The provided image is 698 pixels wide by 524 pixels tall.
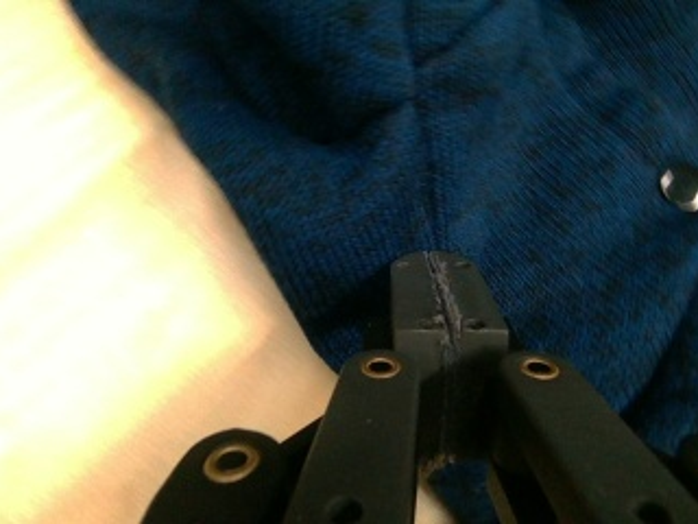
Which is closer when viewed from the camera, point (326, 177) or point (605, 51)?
point (326, 177)

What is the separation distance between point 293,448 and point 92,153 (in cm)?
9.1

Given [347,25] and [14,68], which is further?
[14,68]

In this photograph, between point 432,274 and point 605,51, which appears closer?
point 432,274

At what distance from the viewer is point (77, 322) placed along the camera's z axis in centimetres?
10.7

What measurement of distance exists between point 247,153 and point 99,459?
70 millimetres

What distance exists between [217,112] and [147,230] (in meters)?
0.033

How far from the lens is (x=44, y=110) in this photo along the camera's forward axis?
0.119m

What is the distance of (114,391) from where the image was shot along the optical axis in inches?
4.12

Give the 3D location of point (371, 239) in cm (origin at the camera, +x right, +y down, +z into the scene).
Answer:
(0.5, -0.5, 9.4)

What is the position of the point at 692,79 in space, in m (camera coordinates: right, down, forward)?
(0.105, -0.056, 0.136)

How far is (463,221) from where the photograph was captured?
0.102 m

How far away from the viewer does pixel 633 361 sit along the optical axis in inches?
3.71

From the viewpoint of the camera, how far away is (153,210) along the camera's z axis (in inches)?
4.52

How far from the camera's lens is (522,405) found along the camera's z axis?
0.063 meters

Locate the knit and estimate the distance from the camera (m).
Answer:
(583,121), 0.122 m

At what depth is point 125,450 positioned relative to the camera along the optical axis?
4.02 inches

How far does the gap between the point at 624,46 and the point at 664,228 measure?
63 millimetres

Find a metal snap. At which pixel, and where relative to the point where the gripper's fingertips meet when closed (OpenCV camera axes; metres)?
(681, 191), offset (0.069, -0.026, 0.006)
